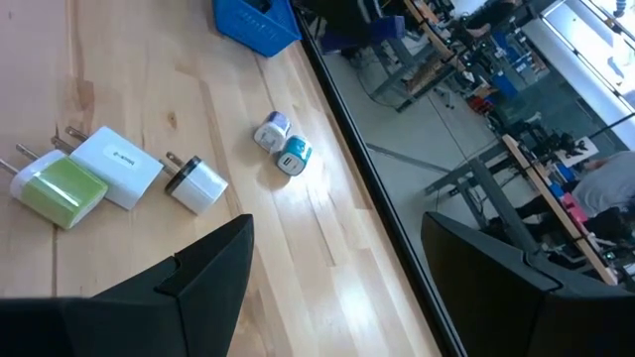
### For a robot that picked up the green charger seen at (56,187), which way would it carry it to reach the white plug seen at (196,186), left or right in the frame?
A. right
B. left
A. right

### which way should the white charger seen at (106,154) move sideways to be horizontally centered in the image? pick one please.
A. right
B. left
A. right

